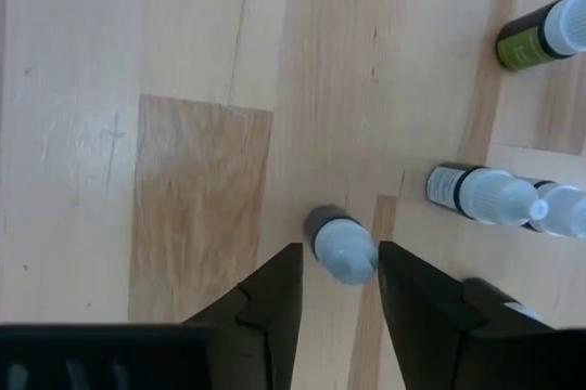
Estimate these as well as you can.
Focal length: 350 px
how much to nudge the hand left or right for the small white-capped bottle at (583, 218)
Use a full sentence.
Relative to the jaws, the side-to-side position of the small white-capped bottle at (583, 218) is 2.8 in right.
